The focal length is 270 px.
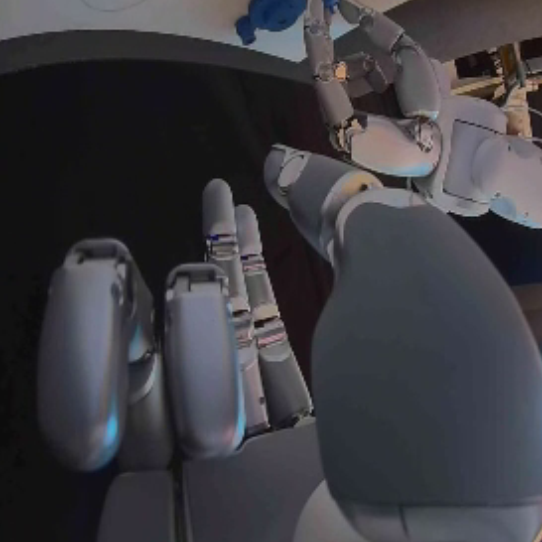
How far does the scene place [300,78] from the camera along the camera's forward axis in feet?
1.542

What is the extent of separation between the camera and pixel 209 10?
8.19 inches

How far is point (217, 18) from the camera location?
224 mm

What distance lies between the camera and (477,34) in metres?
0.343

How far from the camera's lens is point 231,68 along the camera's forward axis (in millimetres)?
347

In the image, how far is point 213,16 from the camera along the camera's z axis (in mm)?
219

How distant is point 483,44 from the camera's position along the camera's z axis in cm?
38.5

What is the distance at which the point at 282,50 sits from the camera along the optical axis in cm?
33.6

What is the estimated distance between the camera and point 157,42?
22.8 cm
